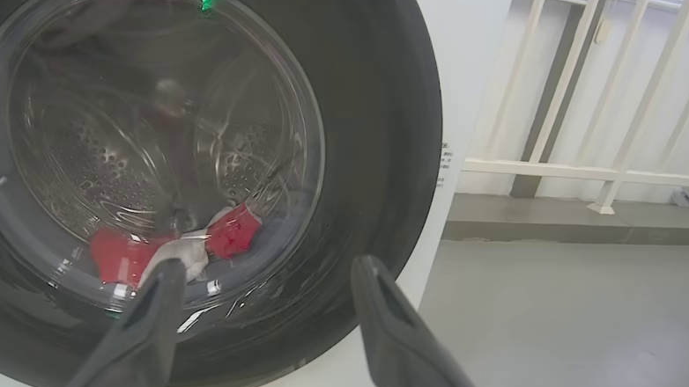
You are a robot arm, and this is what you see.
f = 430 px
(1) depth of the spot at (549, 244)
Report lengths in centimeters. Digits only.
Solution: 160.7
(2) Who is nearer to the camera, the spot at (667, 196) or the spot at (414, 49)?
Solution: spot at (414, 49)
(3) Where along the depth axis is the spot at (677, 332), counting from the camera (centimeters)? Digits only.
Solution: 118.4
(4) Could you estimate how far the spot at (481, 271) is from the camera (centimeters)? Digits only.
Solution: 133.9
(5) Need depth of the spot at (139, 50) from the camera. Report lengths in centimeters. Digits only.
Solution: 36.6
(6) Length of the straight line joining the spot at (139, 50) and the spot at (71, 251) (centimeters)? Digits only.
Solution: 21.3
